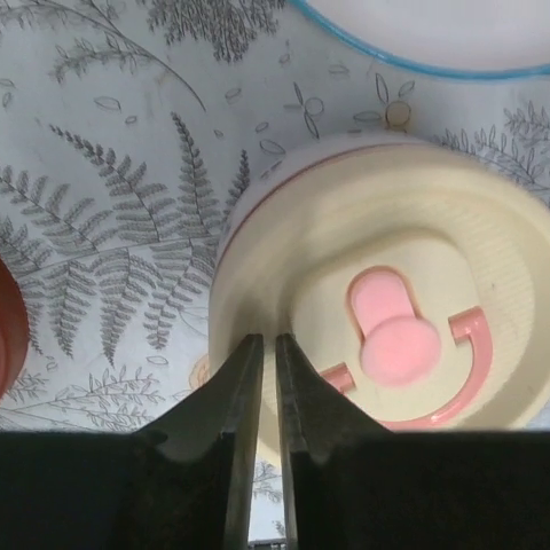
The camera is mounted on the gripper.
The plate at (x=457, y=39) fixed: must the gripper move left to align with it?
[A] Yes
[B] No
B

Suppose the gripper extends 110 millimeters forward. Do the fingertips end up short of the point level with the plate at (x=457, y=39)?
[A] No
[B] Yes
A

